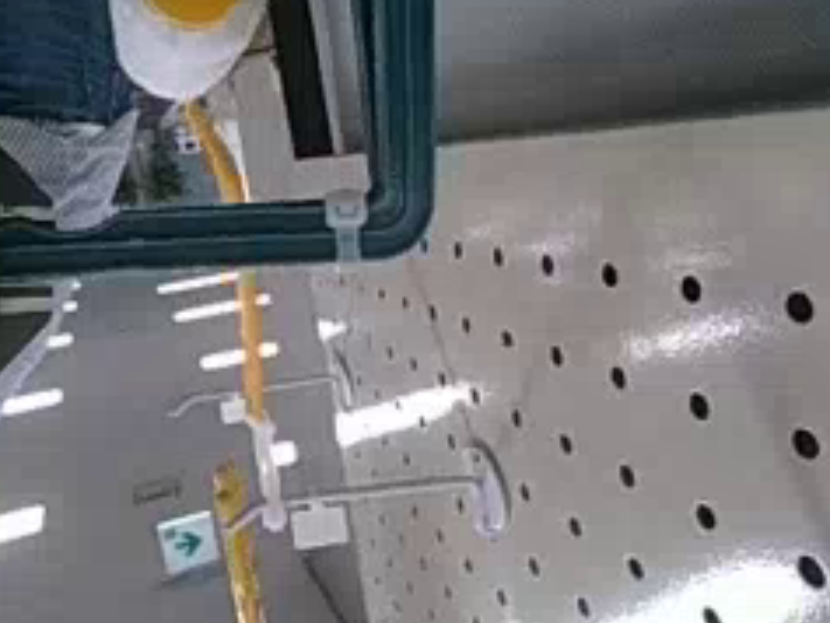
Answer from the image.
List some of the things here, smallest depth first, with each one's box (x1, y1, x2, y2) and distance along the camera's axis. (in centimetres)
1. yellow strap: [186, 102, 266, 420], 26.4 cm
2. green exit sign: [158, 511, 221, 578], 331.7 cm

